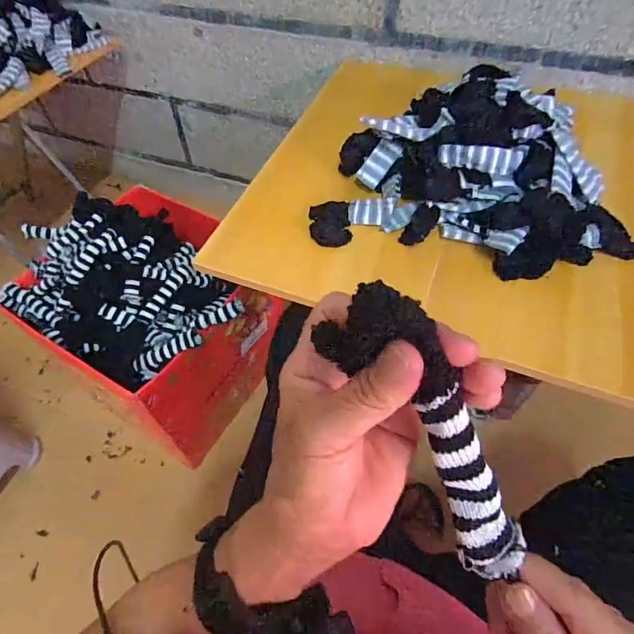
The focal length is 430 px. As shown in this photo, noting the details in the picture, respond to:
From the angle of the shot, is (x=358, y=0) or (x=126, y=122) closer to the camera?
(x=358, y=0)

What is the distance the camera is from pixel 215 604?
0.235 meters

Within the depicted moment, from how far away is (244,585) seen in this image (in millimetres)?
222

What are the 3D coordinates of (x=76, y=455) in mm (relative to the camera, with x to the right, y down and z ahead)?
(-539, 308, 962)

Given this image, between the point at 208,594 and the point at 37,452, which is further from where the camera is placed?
the point at 37,452

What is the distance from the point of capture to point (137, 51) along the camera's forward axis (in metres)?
1.109

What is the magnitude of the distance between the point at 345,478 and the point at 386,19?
36.48 inches

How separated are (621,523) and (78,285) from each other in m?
0.831

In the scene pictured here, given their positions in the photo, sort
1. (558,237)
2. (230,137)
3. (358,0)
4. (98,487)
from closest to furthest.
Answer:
(558,237), (358,0), (98,487), (230,137)

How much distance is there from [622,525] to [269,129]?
1.068 metres

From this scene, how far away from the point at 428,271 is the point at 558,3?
0.577 meters

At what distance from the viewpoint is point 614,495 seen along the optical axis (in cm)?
56.5

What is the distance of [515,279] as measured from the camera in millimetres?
537

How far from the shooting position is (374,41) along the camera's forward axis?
873mm

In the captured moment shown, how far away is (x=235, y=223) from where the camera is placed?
1.938 ft

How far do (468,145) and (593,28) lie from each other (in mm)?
429

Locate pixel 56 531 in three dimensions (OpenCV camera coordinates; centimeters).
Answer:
(-54.2, 44.3, 89.7)

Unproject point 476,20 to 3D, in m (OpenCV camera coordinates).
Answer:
(0.291, -0.544, 0.787)

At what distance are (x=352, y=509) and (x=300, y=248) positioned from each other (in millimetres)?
414

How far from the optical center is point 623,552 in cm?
54.7

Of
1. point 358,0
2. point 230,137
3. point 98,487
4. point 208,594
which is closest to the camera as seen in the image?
point 208,594

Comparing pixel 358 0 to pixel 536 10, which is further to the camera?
pixel 358 0

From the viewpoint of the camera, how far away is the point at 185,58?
1.077 metres
